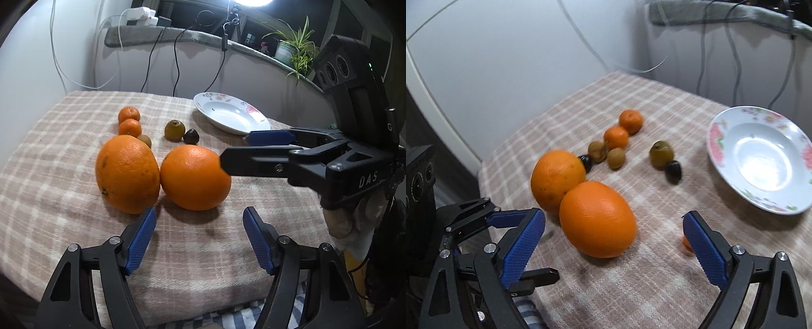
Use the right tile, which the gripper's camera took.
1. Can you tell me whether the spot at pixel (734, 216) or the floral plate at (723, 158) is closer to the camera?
The spot at pixel (734, 216)
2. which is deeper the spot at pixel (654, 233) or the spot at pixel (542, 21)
The spot at pixel (542, 21)
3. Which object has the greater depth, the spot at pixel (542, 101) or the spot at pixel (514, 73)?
The spot at pixel (542, 101)
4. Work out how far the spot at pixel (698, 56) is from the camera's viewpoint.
0.396 metres
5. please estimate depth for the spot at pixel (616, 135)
0.248 metres
